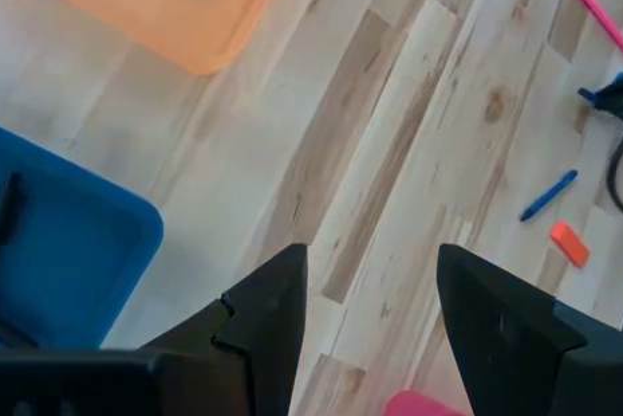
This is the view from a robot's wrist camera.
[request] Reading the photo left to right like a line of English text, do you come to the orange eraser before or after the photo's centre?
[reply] after
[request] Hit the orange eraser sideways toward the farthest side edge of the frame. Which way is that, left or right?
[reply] left
